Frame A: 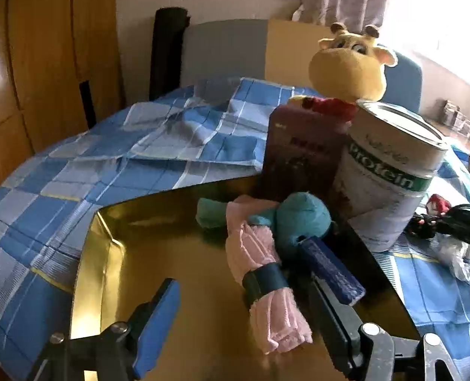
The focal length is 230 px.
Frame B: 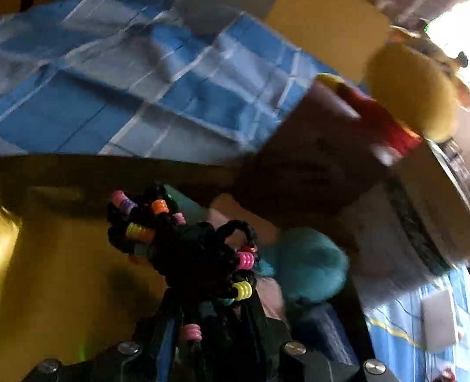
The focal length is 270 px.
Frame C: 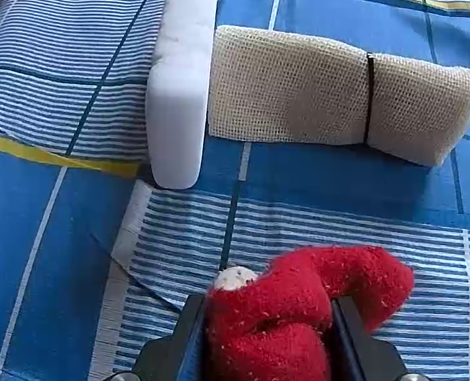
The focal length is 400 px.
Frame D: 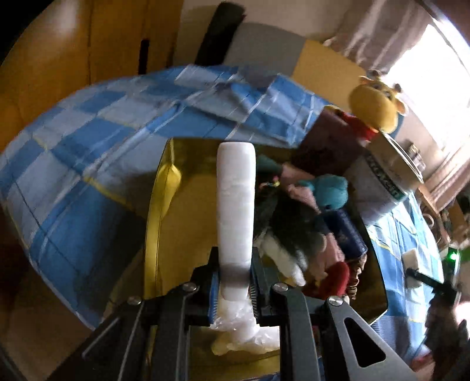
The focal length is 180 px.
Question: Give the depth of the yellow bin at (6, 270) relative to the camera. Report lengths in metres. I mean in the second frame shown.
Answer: Roughly 0.130 m.

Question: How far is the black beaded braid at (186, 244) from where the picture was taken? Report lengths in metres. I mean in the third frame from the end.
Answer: Roughly 0.110 m.

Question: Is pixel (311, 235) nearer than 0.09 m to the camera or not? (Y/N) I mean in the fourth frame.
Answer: N.

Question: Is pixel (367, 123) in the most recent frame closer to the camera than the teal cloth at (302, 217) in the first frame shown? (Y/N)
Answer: N.

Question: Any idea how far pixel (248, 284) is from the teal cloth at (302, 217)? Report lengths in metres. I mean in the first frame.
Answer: Roughly 0.080 m.

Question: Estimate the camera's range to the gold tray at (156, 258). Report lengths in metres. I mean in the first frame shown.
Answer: Roughly 0.251 m.

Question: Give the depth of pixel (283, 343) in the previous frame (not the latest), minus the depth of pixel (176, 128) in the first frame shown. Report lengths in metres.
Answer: -0.447 m.

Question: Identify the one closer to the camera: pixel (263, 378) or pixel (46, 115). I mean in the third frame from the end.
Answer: Pixel (263, 378).

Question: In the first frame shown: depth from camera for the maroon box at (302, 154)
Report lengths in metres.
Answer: Roughly 0.298 m.

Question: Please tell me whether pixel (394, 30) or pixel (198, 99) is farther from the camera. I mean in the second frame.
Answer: Pixel (198, 99).

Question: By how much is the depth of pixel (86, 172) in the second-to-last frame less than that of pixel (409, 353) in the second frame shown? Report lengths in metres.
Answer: 0.097 m.

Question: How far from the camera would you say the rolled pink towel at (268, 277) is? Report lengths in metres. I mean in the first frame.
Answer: Roughly 0.182 m.

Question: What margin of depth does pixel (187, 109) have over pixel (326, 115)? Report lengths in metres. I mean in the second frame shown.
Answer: Roughly 0.101 m.

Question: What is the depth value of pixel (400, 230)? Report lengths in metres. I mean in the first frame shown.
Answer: Roughly 0.235 m.

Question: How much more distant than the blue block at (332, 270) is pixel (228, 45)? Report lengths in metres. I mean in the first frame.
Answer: Roughly 0.678 m.

